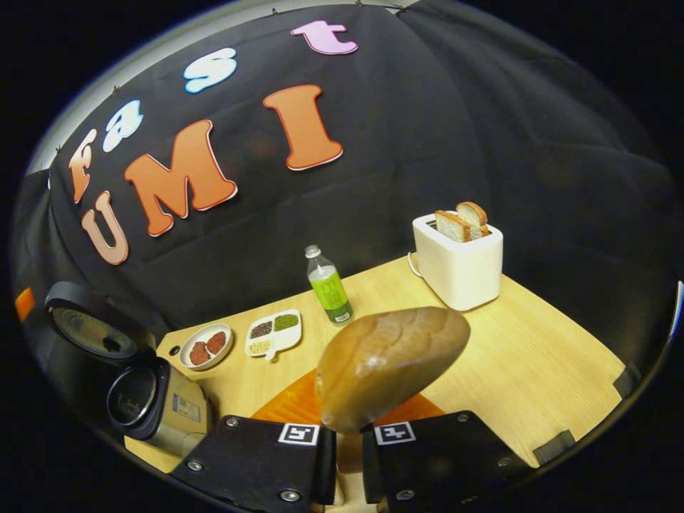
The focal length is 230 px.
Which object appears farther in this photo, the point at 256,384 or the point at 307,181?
the point at 307,181

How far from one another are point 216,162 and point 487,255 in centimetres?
68.9

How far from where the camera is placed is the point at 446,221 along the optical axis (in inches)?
15.61

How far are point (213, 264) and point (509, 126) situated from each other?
3.431ft

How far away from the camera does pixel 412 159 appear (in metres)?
0.599

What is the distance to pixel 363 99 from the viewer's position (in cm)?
50.5

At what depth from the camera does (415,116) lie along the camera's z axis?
0.541 m

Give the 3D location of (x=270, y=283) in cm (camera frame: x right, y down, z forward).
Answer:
(-22.8, 9.9, 69.7)

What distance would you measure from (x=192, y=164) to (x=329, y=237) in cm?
48.7

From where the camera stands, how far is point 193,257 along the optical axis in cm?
61.2

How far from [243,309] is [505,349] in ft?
2.491

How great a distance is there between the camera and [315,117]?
1.681 feet

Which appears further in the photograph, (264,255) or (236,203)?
(264,255)

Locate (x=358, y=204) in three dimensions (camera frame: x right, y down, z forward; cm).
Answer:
(4.8, -17.1, 63.7)

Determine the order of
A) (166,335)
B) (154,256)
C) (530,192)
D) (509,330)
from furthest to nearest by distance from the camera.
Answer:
(166,335), (154,256), (530,192), (509,330)

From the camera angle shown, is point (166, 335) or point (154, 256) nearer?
point (154, 256)

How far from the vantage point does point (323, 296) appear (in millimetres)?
451

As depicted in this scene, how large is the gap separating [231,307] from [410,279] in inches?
23.40

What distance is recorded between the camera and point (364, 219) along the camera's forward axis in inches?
25.97

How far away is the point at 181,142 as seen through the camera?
45.1 centimetres

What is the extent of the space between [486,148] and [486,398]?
0.772 meters

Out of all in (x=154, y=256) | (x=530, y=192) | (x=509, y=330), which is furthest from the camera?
(x=154, y=256)

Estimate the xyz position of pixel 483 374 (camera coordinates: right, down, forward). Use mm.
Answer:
(214, 201, 250)
